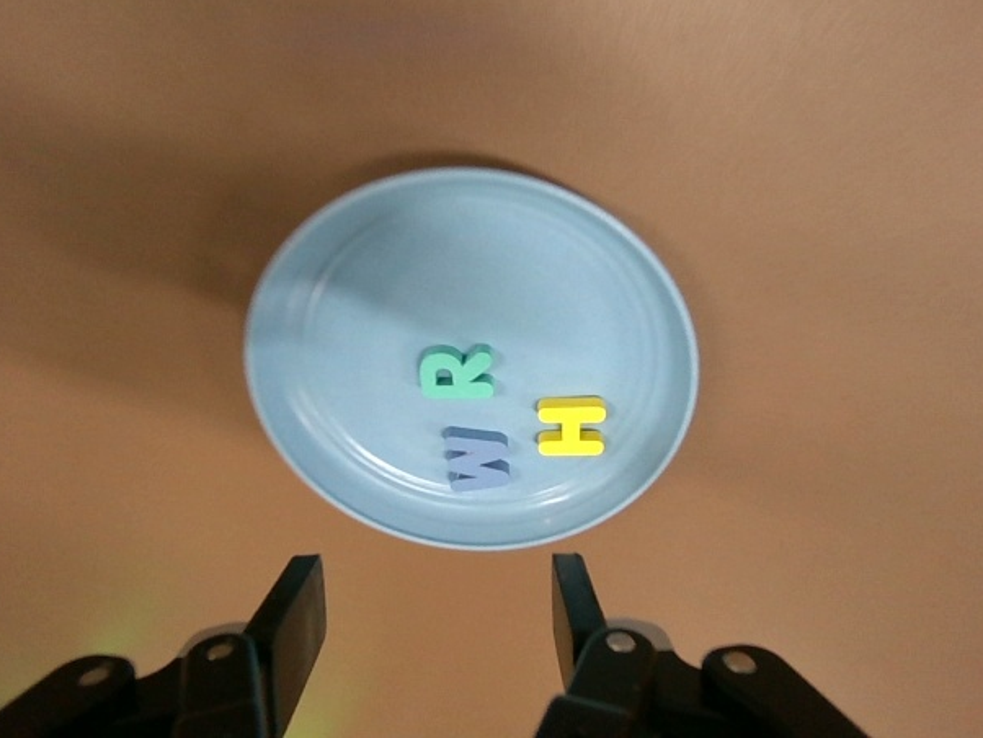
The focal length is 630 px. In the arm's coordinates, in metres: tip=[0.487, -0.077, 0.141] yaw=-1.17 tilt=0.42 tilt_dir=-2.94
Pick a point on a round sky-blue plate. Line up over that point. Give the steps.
Round sky-blue plate: at (462, 289)
Going straight down, the gripper lands at: (477, 326)
Offset right in the picture ≈ -0.007 m
Offset up in the picture ≈ 0.018 m
Picture right, in the arm's axes = (cos(yaw), sin(yaw)) = (cos(-1.17), sin(-1.17)) = (0.390, -0.921)
Picture up, in the arm's axes = (-sin(yaw), cos(yaw)) = (0.921, 0.390)
Move = offset right * picture right + offset up * picture up = -0.007 * (0.390, -0.921) + 0.018 * (0.921, 0.390) = (0.014, 0.013) m
Goal = tip + move = (0.487, -0.077) + (0.014, 0.013) = (0.501, -0.064) m
Length of the move = sqrt(0.014^2 + 0.013^2) = 0.019 m
Lined up already (within 0.02 m)? 0.019 < 0.02, so yes
